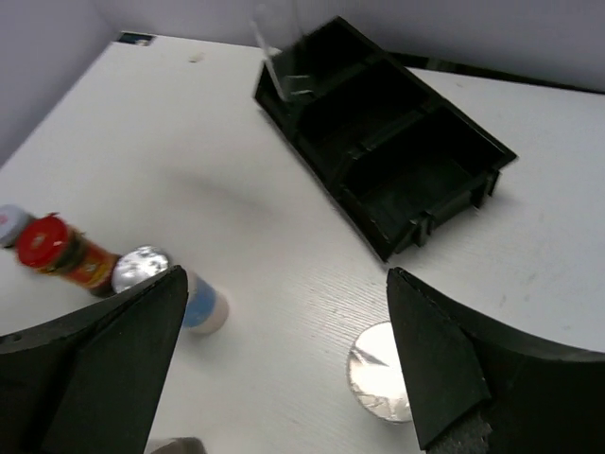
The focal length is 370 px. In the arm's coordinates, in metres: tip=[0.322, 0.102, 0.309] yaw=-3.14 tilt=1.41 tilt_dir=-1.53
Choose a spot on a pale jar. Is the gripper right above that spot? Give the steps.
Pale jar: pixel (383, 383)
Where the gripper would land: (359, 379)
Offset right in the picture ~ 0.030 m
Offset up in the picture ~ -0.024 m
Picture right, in the arm's axes = (cos(yaw), sin(yaw)) = (cos(-3.14), sin(-3.14)) = (-1.000, -0.002)
Picture up, in the arm's axes = (-sin(yaw), cos(yaw)) = (0.002, -1.000)
Move = offset right * picture right + offset up * picture up = 0.030 * (-1.000, -0.002) + (-0.024) * (0.002, -1.000) = (-0.030, 0.024) m
New position = tip + move = (0.322, 0.102) + (-0.030, 0.024) = (0.292, 0.126) m
Length of the move = sqrt((-0.030)**2 + 0.024**2) = 0.038 m
Lined up (within 0.02 m)? 0.038 >= 0.02, so no
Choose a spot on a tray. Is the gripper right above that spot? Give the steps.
Tray: pixel (416, 180)
Where the gripper would land: (359, 379)
Offset right in the picture ~ 0.094 m
Offset up in the picture ~ 0.248 m
Picture right, in the arm's axes = (cos(yaw), sin(yaw)) = (cos(-3.14), sin(-3.14)) = (-1.000, -0.002)
Picture up, in the arm's axes = (-sin(yaw), cos(yaw)) = (0.002, -1.000)
Move = offset right * picture right + offset up * picture up = 0.094 * (-1.000, -0.002) + 0.248 * (0.002, -1.000) = (-0.094, -0.248) m
New position = tip + move = (0.322, 0.102) + (-0.094, -0.248) = (0.228, -0.146) m
Length of the move = sqrt((-0.094)**2 + (-0.248)**2) = 0.265 m
Lined up (within 0.02 m)? 0.265 >= 0.02, so no
